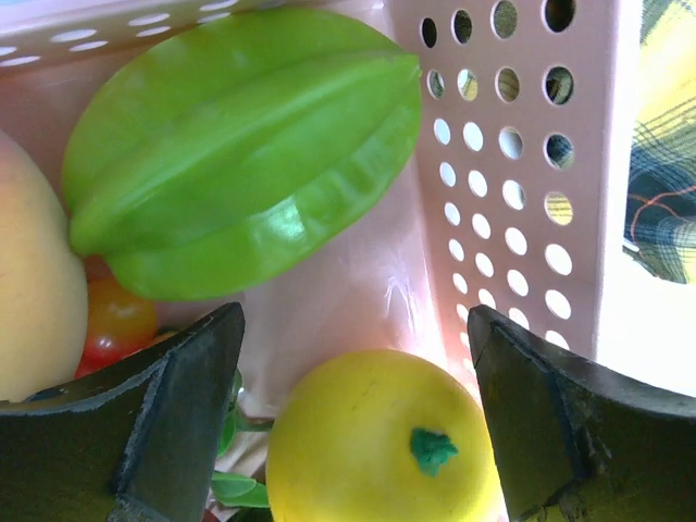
sideways move to the yellow lemon near [381, 439] = 0.3 inches right
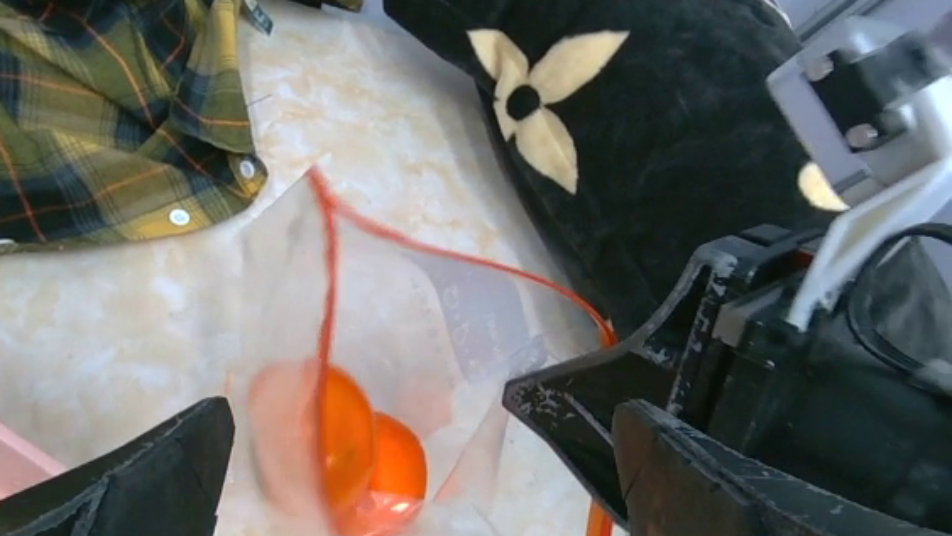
sideways move to the shirt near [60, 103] = 8.7 inches left
